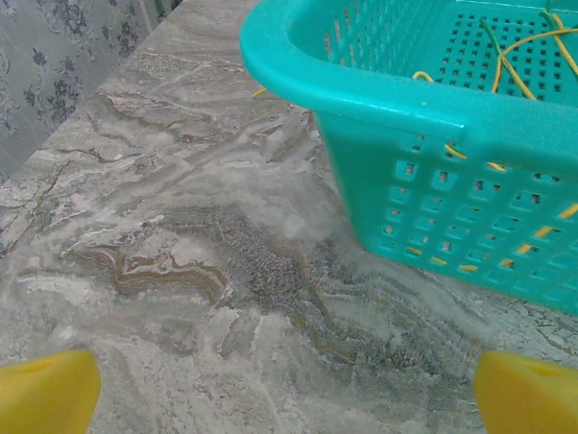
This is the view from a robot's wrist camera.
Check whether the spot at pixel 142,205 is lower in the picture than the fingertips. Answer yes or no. no
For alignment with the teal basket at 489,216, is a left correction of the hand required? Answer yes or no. no
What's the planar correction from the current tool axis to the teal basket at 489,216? right: 6 cm; up: 3 cm
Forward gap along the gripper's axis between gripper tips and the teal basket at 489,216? 3 cm
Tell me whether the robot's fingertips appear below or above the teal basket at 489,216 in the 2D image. below
